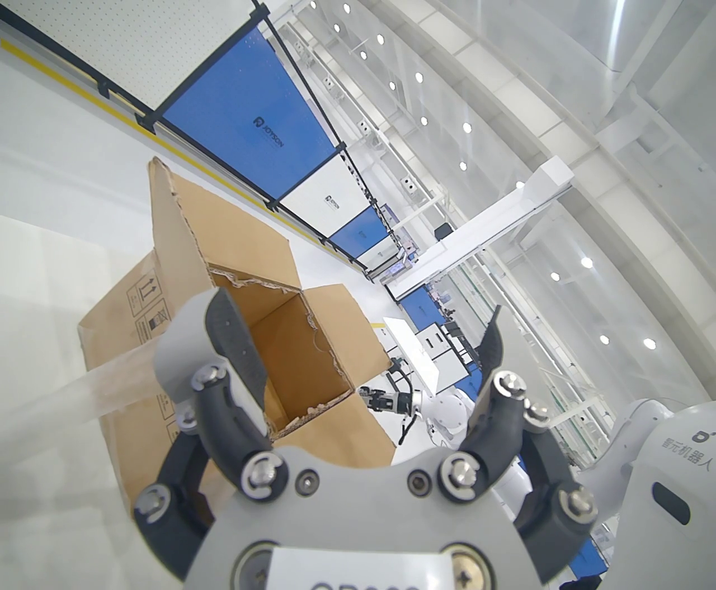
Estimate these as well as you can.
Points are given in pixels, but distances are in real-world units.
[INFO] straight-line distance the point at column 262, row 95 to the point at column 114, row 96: 3.2 feet
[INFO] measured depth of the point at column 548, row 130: 14.5 feet
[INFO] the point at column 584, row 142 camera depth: 14.1 feet
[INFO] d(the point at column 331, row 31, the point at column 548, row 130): 19.6 feet
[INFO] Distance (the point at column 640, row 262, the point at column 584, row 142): 7.4 feet
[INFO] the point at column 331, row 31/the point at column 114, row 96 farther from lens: the point at column 331, row 31
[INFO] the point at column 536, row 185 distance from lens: 14.7 feet
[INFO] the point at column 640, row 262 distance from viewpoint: 13.9 feet
